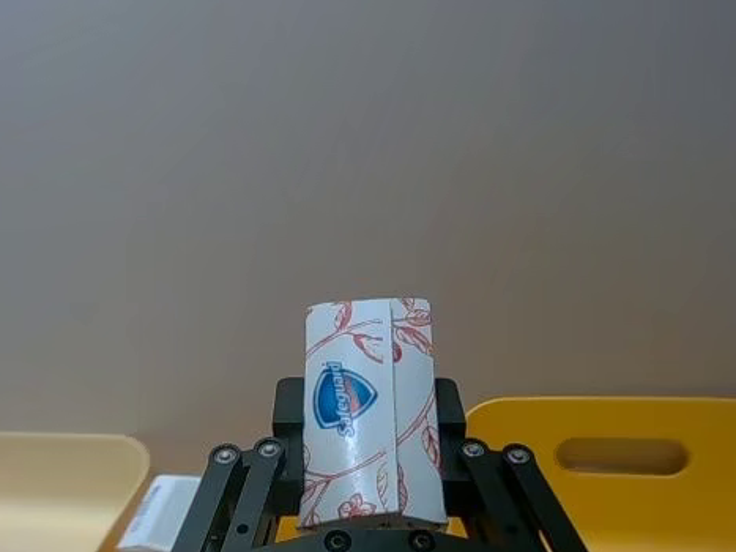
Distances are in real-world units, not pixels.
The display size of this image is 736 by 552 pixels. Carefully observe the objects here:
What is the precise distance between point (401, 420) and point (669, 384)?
0.305m

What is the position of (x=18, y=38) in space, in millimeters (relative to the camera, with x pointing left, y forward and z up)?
(215, 365, 146)

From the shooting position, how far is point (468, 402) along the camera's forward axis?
0.422m

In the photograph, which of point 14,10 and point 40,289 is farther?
point 40,289

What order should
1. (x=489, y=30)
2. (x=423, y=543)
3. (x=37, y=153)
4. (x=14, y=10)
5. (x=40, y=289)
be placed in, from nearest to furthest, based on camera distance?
(x=423, y=543)
(x=489, y=30)
(x=14, y=10)
(x=37, y=153)
(x=40, y=289)

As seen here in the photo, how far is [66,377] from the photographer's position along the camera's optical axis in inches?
18.46

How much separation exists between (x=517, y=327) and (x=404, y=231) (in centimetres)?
9.4

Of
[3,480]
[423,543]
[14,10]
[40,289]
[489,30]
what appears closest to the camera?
[423,543]

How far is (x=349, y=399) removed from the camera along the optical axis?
0.151 m

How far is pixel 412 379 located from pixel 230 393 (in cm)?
32.2

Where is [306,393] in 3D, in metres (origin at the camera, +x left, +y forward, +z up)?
(0.016, 0.155, -0.029)

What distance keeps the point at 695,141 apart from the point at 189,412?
0.376 meters

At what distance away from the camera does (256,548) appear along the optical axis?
126 millimetres

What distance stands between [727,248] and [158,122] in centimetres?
33.8

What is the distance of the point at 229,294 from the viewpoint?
16.35 inches

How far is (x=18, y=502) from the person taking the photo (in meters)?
0.518

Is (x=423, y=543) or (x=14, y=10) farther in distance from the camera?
(x=14, y=10)

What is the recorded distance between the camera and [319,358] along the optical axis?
0.158 meters

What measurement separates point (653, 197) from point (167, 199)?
29.0cm

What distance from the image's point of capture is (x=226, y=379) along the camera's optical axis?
1.461 feet

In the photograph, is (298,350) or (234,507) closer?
(234,507)

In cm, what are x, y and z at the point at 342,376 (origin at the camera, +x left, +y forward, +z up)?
(0.6, 15.4, -2.5)

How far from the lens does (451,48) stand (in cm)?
33.3
